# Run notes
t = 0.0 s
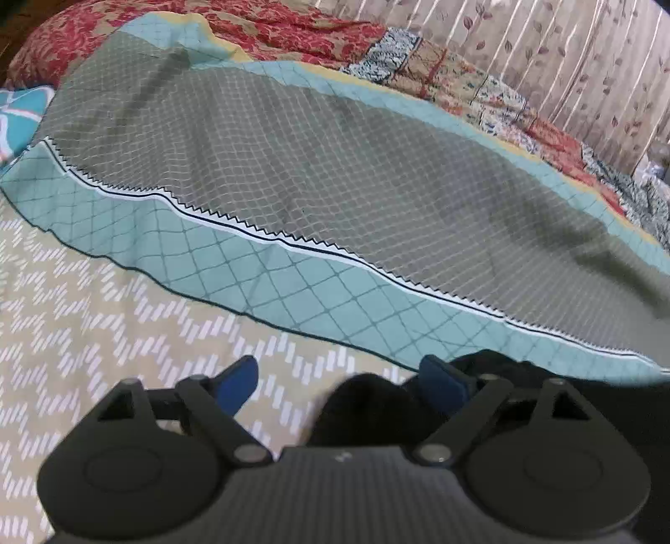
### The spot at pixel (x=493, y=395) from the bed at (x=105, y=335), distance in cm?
22.9 cm

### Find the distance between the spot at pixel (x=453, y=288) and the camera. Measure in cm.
30.0 cm

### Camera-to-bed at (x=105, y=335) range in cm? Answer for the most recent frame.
17.1 cm

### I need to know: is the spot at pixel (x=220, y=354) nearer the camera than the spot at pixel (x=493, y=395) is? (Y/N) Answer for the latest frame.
N

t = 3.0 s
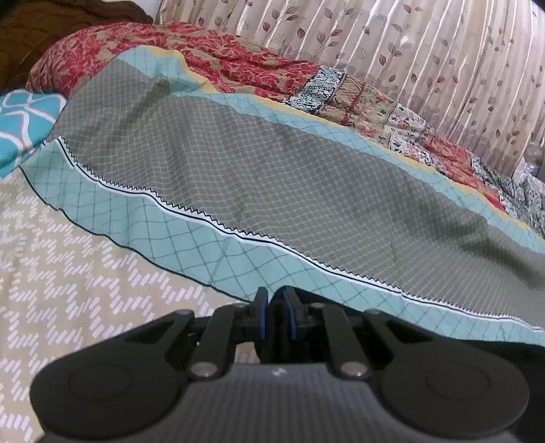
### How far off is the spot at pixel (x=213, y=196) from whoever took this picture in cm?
33.3 cm

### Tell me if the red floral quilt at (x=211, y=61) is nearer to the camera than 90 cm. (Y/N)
Y

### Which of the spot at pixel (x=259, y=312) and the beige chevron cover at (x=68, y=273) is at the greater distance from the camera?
The beige chevron cover at (x=68, y=273)

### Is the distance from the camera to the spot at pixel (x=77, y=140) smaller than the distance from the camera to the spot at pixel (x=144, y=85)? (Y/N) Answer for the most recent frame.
Y

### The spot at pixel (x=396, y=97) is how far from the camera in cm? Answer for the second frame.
91.1 cm

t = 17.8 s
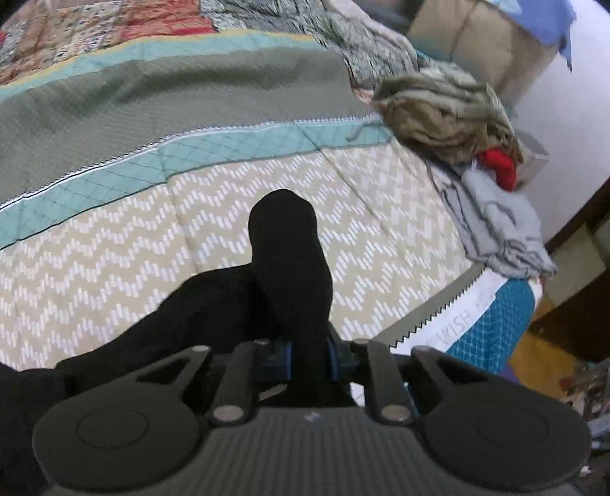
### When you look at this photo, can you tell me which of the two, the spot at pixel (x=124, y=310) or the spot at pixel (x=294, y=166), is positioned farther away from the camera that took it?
The spot at pixel (x=294, y=166)

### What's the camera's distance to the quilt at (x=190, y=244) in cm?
27.4 cm

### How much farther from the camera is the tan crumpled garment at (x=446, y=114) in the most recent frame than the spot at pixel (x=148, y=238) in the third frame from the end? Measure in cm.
19.1 cm

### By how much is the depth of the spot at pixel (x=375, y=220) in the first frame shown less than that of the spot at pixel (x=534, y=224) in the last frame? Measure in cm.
8.2 cm

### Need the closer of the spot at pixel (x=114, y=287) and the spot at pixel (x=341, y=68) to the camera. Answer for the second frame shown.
The spot at pixel (x=114, y=287)

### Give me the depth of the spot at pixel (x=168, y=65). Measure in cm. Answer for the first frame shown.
29.5 cm

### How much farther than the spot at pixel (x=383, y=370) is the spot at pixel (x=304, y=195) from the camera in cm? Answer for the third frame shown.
26.6 cm

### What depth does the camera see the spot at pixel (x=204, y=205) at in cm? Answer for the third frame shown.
30.2 cm

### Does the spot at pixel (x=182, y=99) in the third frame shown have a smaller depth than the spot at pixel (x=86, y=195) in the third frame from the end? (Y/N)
N

